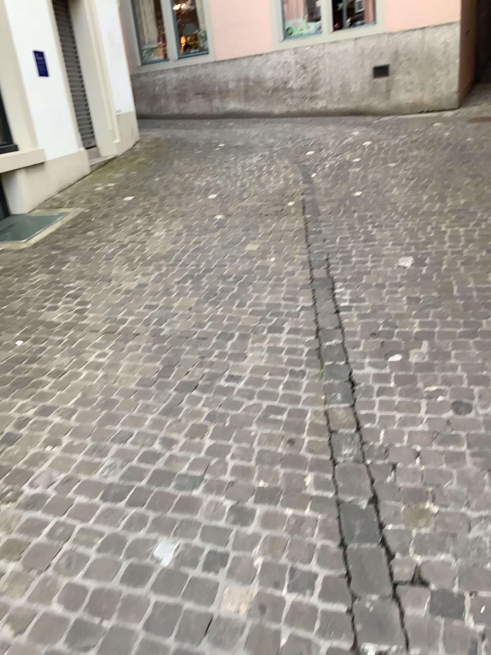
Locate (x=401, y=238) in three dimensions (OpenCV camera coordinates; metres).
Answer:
(1.15, -0.60, 4.00)

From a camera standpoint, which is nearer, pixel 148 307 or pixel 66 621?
pixel 66 621

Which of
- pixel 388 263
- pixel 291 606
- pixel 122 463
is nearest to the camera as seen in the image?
pixel 291 606

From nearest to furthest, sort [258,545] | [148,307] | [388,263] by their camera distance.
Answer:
[258,545] → [148,307] → [388,263]

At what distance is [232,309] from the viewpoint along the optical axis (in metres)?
3.28

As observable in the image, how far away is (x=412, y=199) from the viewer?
4707mm

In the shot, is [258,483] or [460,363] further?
[460,363]

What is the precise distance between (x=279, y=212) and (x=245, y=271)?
134 cm

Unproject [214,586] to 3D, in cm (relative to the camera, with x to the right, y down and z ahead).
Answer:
(-9, 80, 164)

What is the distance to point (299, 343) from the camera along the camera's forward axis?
2887mm

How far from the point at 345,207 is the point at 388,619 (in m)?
3.81

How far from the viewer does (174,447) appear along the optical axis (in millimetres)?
2217

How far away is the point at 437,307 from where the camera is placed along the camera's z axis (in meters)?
3.01

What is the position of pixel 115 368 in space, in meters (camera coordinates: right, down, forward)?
(-0.66, 0.25, 2.80)

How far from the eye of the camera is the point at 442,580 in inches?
62.3

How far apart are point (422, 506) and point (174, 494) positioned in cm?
86

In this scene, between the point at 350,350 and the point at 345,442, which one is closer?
the point at 345,442

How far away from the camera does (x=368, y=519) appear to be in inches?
71.4

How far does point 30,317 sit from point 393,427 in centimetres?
236

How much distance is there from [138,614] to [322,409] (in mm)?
1124

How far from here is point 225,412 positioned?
94.6 inches

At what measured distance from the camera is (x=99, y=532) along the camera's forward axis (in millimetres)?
1855

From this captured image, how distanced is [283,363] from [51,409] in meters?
1.12
